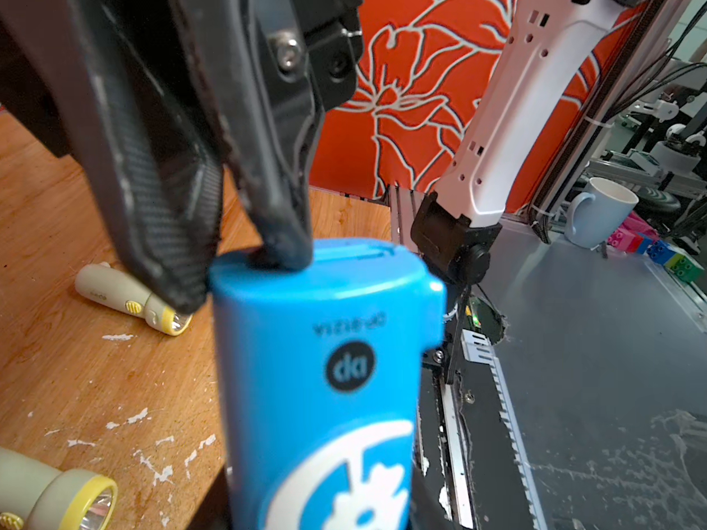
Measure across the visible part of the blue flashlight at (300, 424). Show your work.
Real span: about 3.1 cm
Opposite edges: (224, 424), (415, 424)
Span in pixels = 415 - 224 = 191 px
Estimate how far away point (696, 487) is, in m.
0.381
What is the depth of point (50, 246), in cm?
45.9
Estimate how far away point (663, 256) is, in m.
0.716
